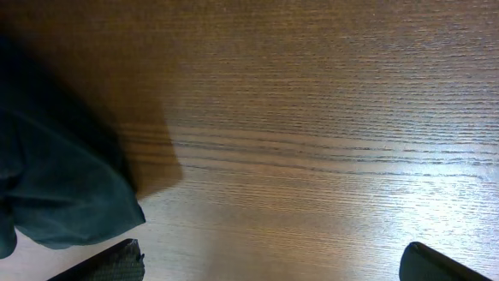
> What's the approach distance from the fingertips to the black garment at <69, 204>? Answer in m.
Approx. 0.102 metres
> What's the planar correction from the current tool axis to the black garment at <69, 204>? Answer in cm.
Left: 15.5 centimetres; down: 5.2 centimetres
